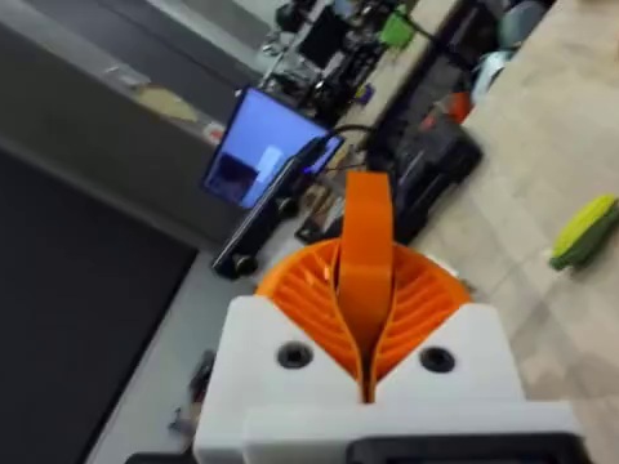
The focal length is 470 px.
* **the yellow-green vegetable breadth:** 4.0 cm
* **approx. length of the yellow-green vegetable:** 9.1 cm
* **measured depth of the yellow-green vegetable:** 45.9 cm
